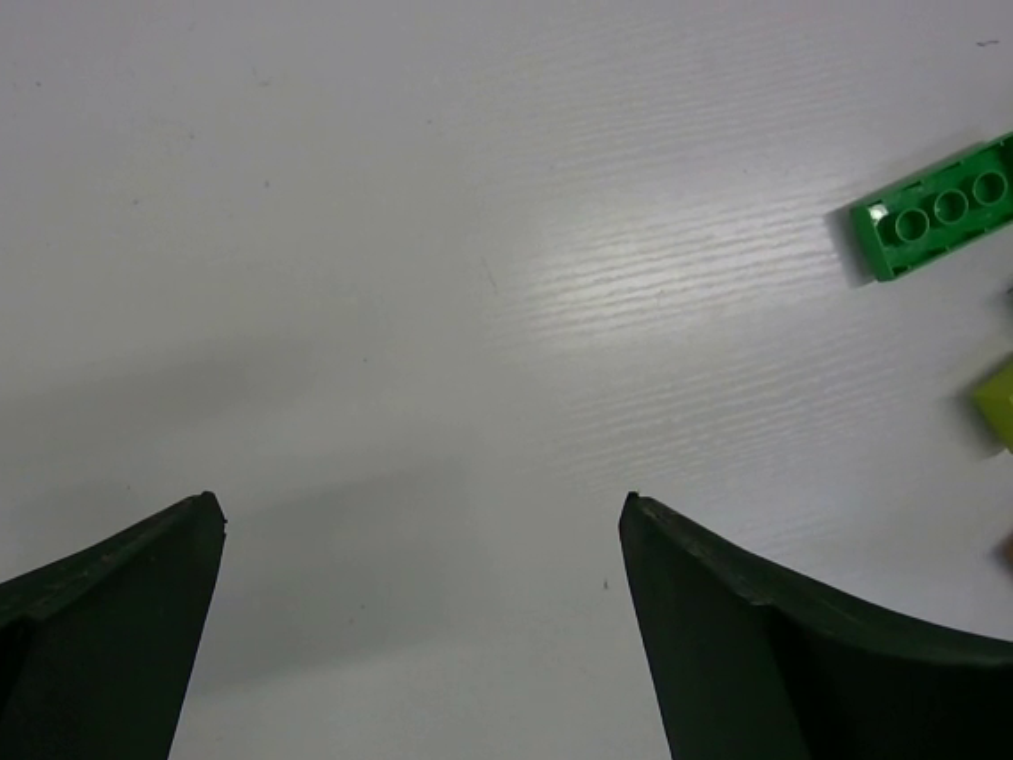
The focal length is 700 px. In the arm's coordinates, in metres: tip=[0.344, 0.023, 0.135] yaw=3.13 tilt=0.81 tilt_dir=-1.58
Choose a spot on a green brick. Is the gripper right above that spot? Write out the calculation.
Green brick: pixel (937, 216)
Going straight down, the gripper lands at: (432, 452)
Error right in the picture ≈ 0.192 m
Error up in the picture ≈ 0.089 m
Picture right, in the arm's axes = (cos(yaw), sin(yaw)) = (cos(3.13), sin(3.13)) = (-1.000, 0.012)
Picture up, in the arm's axes = (-sin(yaw), cos(yaw)) = (-0.012, -1.000)
Move = error right × picture right + error up × picture up = 0.192 × (-1.000, 0.012) + 0.089 × (-0.012, -1.000) = (-0.193, -0.087) m
Target = tip + move = (0.344, 0.023) + (-0.193, -0.087) = (0.151, -0.064) m
Distance to move = √((-0.193)² + (-0.087)²) = 0.212 m
Lined up (within 0.02 m)? 0.212 ≥ 0.02, so no
